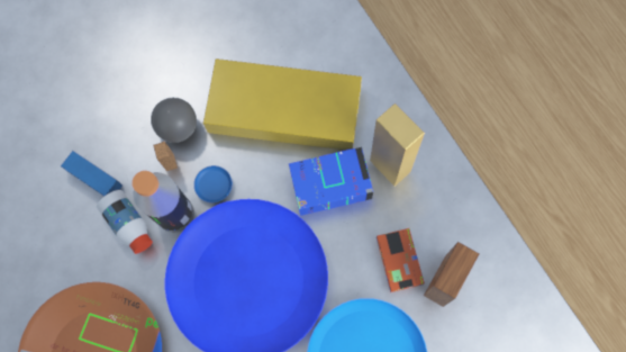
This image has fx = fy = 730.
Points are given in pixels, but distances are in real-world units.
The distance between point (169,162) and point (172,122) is 5.9 cm.
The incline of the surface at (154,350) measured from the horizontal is 27°.
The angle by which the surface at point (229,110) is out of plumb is 90°.
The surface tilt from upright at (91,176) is 90°.
